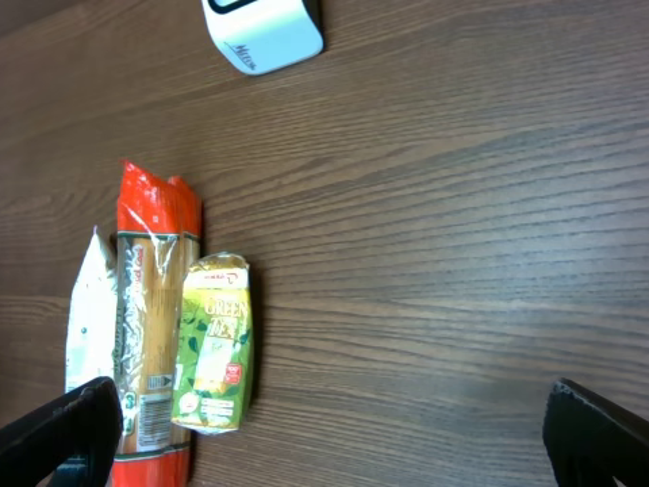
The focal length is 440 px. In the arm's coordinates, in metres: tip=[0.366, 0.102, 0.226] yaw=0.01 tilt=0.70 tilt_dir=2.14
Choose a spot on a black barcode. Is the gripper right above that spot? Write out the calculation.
Black barcode: pixel (154, 407)
Going straight down, the gripper lands at: (465, 338)
Offset right in the image ≈ -0.241 m
Offset up in the image ≈ -0.062 m
Image right, in the arm's axes = (cos(yaw), sin(yaw)) = (cos(0.01), sin(0.01)) = (1.000, 0.010)
Image up, in the arm's axes = (-sin(yaw), cos(yaw)) = (-0.010, 1.000)
Move = offset right · image right + offset up · image up = -0.241 · (1.000, 0.010) + (-0.062) · (-0.010, 1.000) = (-0.240, -0.064) m
New position = tip + move = (0.366, 0.102) + (-0.240, -0.064) = (0.126, 0.038) m
Length of the move = √((-0.240)² + (-0.064)²) = 0.248 m
Lined up (within 0.02 m)? 0.248 ≥ 0.02, so no
